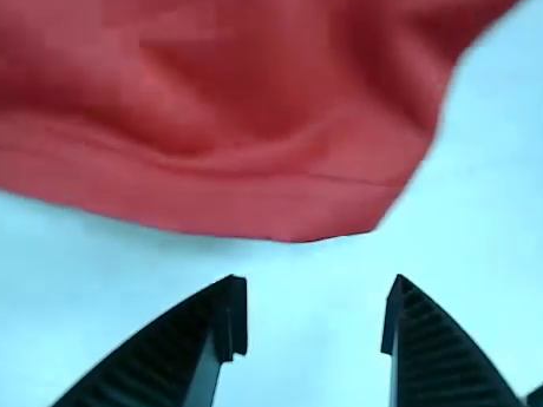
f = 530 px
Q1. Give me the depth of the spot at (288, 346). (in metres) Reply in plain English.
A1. The estimated depth of the spot at (288, 346) from the camera is 0.195 m.

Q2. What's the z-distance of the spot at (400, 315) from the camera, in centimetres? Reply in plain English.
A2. In this image, the depth of the spot at (400, 315) is roughly 11.4 cm.

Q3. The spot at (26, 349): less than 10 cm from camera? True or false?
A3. False.

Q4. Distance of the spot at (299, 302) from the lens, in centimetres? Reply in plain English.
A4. The spot at (299, 302) sits 18.6 cm from the camera.

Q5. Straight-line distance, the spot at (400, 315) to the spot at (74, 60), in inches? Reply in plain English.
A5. The spot at (400, 315) and the spot at (74, 60) sit about 4.2 in from each other.

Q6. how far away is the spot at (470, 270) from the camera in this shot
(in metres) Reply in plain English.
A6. Measured from the camera, the spot at (470, 270) is 0.184 m away.

